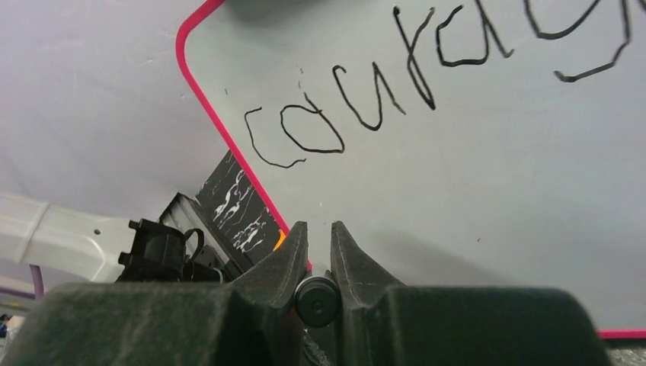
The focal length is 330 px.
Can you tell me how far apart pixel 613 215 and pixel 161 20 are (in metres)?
0.691

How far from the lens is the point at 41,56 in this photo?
1.711ft

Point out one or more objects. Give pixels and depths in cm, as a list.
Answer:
- black marker (317, 300): 8.8 cm

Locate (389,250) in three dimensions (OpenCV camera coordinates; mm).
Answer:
(44, 43, 222)

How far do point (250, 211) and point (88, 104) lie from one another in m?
0.353

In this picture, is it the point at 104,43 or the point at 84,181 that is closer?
the point at 104,43

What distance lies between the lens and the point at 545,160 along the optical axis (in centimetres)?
16.6

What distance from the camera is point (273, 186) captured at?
0.228 metres

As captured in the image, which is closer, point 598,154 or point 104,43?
point 598,154

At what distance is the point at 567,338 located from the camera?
0.102 feet

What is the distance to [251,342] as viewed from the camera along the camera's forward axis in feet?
0.149

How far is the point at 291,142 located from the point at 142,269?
25.3 cm

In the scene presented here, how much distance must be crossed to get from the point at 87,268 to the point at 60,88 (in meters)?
0.383

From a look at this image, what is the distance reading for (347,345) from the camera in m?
0.068

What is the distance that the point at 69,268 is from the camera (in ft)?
1.084

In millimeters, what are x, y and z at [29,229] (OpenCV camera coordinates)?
(-278, 40, 308)

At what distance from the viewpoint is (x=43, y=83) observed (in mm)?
533

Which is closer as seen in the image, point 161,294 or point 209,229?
point 161,294
